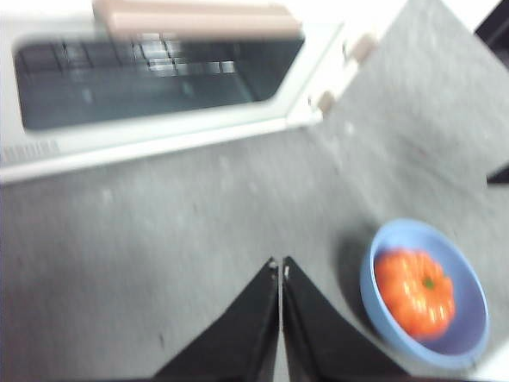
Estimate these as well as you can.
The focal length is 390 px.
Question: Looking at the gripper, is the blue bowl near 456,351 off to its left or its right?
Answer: Right

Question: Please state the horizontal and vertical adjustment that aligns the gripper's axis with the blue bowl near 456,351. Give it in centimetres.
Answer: 16.1 centimetres right / 21.0 centimetres down

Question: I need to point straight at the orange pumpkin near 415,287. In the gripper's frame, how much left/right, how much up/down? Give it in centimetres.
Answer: 12.4 centimetres right / 15.6 centimetres down

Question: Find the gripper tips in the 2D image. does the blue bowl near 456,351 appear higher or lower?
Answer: Lower

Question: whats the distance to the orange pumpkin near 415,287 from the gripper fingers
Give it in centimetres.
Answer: 28.4 centimetres

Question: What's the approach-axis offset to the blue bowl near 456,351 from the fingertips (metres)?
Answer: 0.180 metres

